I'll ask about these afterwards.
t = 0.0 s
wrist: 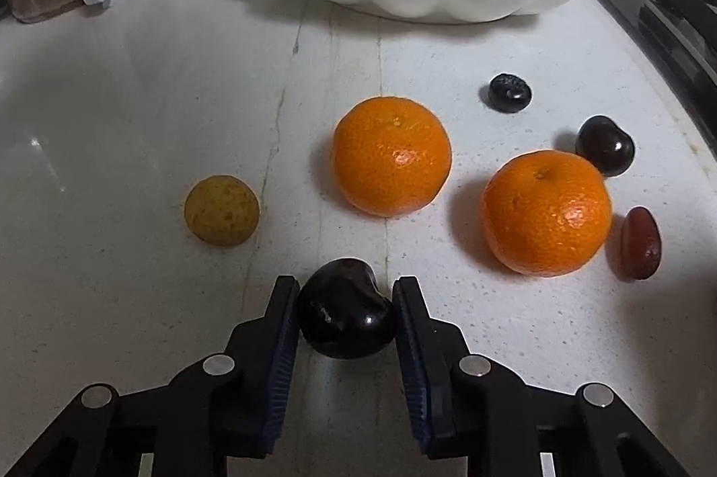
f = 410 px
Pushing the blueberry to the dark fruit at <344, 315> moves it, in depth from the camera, closer
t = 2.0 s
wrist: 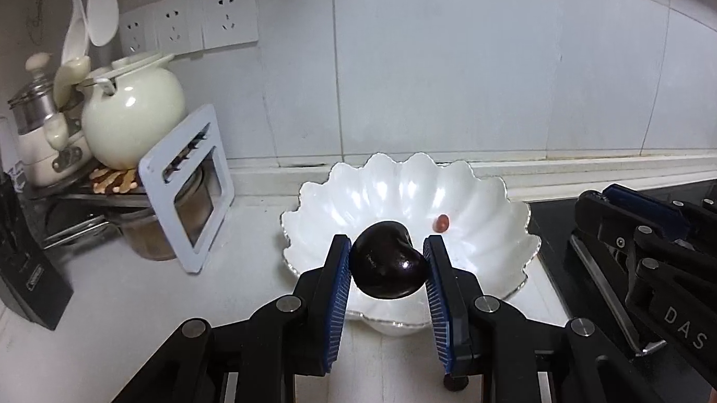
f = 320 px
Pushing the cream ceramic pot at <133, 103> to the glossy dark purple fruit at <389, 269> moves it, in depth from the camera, closer
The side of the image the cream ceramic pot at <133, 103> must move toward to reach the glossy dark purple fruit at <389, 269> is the right.
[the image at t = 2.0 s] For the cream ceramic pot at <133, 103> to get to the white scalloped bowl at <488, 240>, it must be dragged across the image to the right.
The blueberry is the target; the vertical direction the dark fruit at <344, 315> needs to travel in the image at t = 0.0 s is up.
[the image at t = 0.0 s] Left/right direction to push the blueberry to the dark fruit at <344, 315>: left.
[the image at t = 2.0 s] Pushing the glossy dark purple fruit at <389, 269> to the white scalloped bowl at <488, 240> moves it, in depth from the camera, farther
